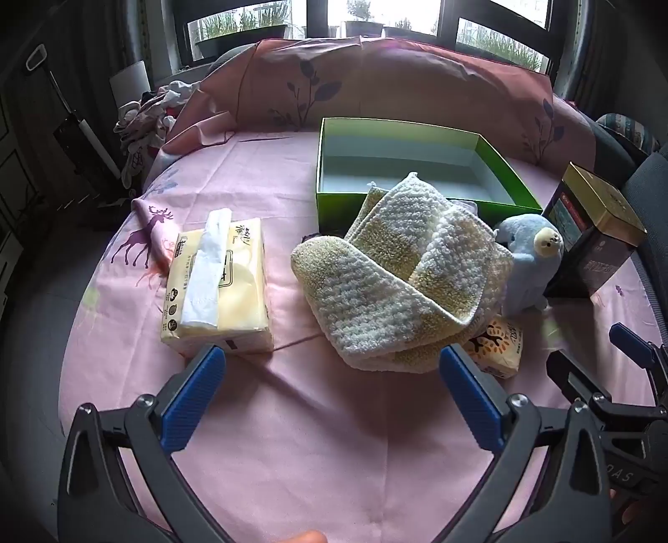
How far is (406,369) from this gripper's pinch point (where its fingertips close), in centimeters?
6.7

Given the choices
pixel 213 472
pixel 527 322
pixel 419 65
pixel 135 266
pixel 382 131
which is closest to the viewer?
pixel 213 472

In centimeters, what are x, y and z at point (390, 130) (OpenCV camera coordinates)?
(8.7, -22.3, 35.0)

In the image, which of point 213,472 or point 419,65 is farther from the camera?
point 419,65

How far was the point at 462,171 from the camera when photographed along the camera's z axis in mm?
382

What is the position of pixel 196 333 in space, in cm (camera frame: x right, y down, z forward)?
(-10.2, 4.4, 16.4)

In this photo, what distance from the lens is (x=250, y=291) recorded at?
0.619 feet

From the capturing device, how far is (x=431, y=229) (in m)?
0.168

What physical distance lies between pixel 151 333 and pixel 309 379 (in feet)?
0.558

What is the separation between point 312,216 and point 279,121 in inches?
13.89

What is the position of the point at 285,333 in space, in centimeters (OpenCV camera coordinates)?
(-4.4, 5.3, 22.1)

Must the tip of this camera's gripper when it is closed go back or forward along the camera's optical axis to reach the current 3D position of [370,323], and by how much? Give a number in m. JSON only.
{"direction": "forward", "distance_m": 0.028}

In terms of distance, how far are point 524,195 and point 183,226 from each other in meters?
0.454

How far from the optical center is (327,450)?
0.522 feet

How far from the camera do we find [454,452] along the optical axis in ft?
0.497

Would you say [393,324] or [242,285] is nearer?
[393,324]

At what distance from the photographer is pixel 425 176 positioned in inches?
14.50

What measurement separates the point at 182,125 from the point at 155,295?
16.36 inches

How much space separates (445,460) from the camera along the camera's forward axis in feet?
0.485

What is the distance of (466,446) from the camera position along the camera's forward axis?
153 millimetres

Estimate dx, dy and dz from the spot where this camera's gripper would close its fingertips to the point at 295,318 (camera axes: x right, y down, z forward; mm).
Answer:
(-36, 6, 100)

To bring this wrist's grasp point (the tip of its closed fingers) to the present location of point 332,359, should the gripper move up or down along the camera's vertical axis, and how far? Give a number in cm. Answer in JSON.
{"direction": "down", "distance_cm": 3.7}

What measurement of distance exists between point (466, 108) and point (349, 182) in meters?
0.371

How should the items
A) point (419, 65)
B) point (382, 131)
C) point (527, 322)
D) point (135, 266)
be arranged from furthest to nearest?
1. point (419, 65)
2. point (382, 131)
3. point (135, 266)
4. point (527, 322)

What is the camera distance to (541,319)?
8.64 inches

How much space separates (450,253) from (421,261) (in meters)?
0.021

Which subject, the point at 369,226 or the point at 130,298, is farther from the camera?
the point at 130,298
